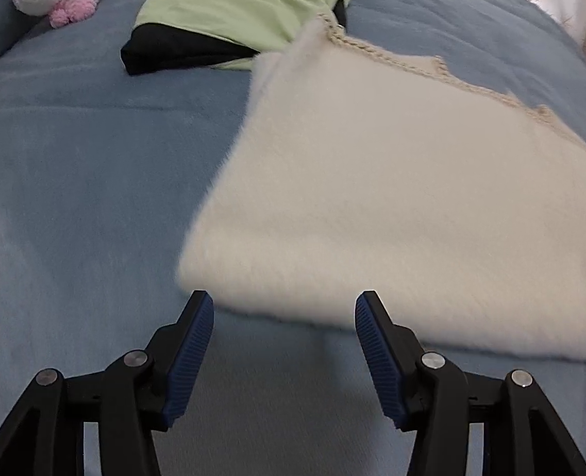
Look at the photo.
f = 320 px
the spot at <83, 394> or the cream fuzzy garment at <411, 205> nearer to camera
the spot at <83, 394>

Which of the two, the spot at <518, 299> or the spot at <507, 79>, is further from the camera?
the spot at <507, 79>

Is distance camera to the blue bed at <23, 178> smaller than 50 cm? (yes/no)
yes

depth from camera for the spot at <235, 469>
14.1 cm

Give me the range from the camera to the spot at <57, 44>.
33.8 cm

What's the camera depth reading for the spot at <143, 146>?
24.8 cm

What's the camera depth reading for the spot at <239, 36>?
29.4 cm

